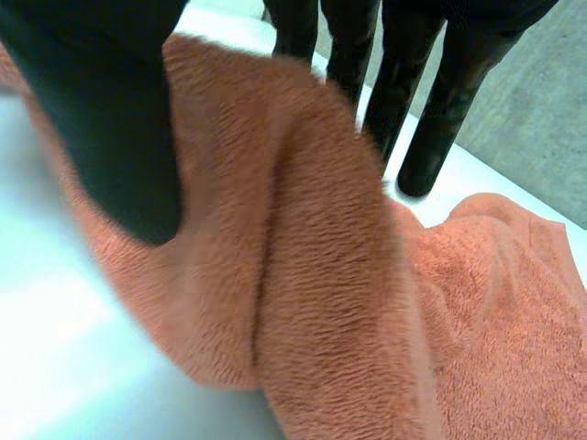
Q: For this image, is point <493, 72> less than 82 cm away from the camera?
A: yes
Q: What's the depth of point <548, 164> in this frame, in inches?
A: 21.9 in
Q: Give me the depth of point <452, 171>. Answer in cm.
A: 52.1 cm
